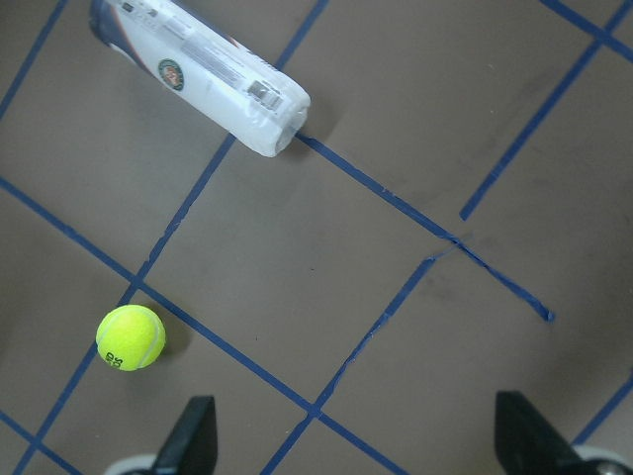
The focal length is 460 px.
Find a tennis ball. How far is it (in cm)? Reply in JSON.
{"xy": [131, 333], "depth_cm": 46.2}
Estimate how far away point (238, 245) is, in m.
0.496
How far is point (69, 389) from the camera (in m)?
0.539
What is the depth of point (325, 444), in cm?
50.5
